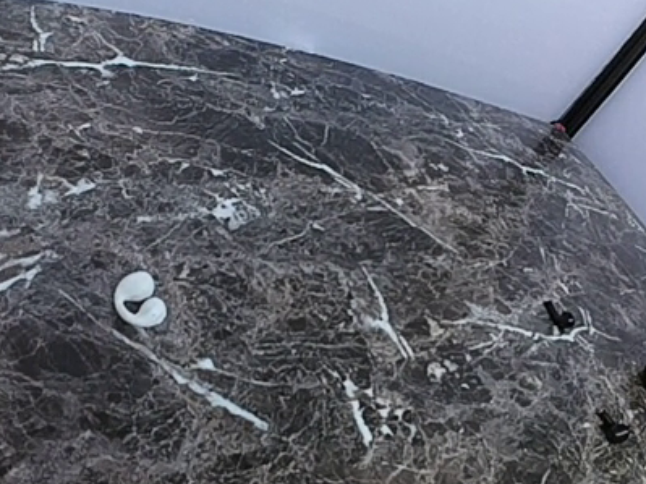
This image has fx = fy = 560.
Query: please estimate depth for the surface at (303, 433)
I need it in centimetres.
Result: It's roughly 25.5 cm from the lens.
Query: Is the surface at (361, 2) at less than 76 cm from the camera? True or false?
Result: true
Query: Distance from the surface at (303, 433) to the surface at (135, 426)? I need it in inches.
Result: Approximately 3.2 in.
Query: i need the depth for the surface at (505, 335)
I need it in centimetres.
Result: Looks like 38.5 cm.
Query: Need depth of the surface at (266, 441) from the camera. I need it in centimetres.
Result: Maybe 24.2 cm.
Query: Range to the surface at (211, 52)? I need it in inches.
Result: Around 18.4 in.
